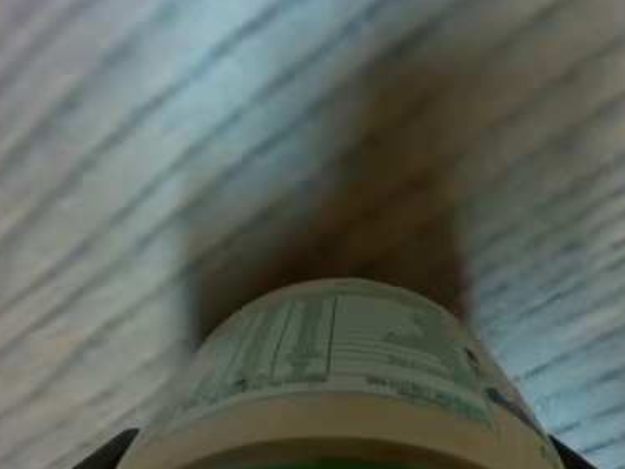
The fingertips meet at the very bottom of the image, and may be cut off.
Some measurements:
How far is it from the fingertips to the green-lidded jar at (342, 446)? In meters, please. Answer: 0.038
